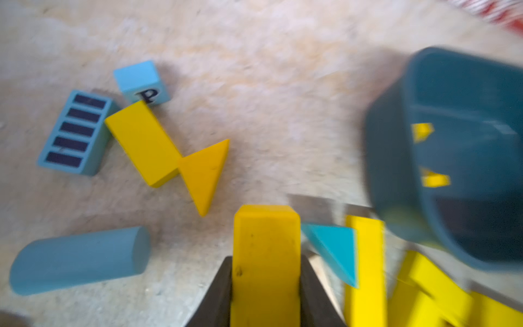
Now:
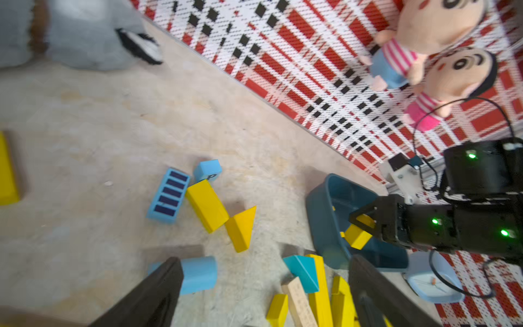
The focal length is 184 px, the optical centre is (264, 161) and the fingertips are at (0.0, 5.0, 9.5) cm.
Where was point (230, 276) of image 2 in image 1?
[192, 250]
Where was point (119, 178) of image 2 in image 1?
[13, 116]
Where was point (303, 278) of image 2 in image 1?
[327, 260]
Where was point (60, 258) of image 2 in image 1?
out of view
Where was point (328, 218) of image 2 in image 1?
[400, 151]
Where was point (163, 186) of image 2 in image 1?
[62, 121]
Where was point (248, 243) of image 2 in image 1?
[214, 200]
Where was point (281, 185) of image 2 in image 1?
[311, 95]
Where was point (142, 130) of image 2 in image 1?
[45, 36]
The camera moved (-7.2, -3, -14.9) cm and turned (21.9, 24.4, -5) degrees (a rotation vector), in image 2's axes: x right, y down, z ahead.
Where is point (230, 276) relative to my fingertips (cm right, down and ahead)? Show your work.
Same point in image 1: (192, 250)
Lens distortion: small
With the camera's turn undone = (192, 250) rotated by (-21.9, -24.4, 5) degrees = (-18, 425)
Shift in x = -18 - 230 = -248 px
Pixels from centre = -18 - 264 = -282 px
Depth = (focal length * move right - pixels from centre * move ahead) / shift = (184 * (-7.2) - (-282) * (-14.9)) / (-248) = (-1324.8 - 4201.8) / (-248) = -5526.6 / (-248) = 22.3 cm
Right of the camera: about -4.1 cm
Down from the camera: about 13.1 cm
Offset = (right, down, depth) - fingertips = (-4.1, 13.1, 22.3) - (0.0, 5.0, 9.5) = (-4.1, 8.1, 12.8) cm
Between the fingers? no
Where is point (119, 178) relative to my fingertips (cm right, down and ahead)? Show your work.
Same point in image 1: (13, 116)
Lens distortion: small
With the camera's turn undone = (13, 116) rotated by (-21.9, -24.4, 5) degrees = (-486, 114)
Shift in x = -486 - 119 = -605 px
Pixels from centre = -486 - 264 = -750 px
Depth = (focal length * move right - pixels from centre * move ahead) / shift = (184 * (-7.2) - (-750) * (-14.9)) / (-605) = (-1324.8 - 11175) / (-605) = -12499.8 / (-605) = 20.7 cm
Right of the camera = (x - centre x) * depth / focal length = (119 - 264) * 20.7 / 184 = -16.3 cm
Down from the camera = (y - centre y) * depth / focal length = (178 - 161) * 20.7 / 184 = 1.9 cm
Offset = (right, down, depth) - fingertips = (-16.3, 1.9, 20.7) - (0.0, 5.0, 9.5) = (-16.3, -3.1, 11.2) cm
Between the fingers? no
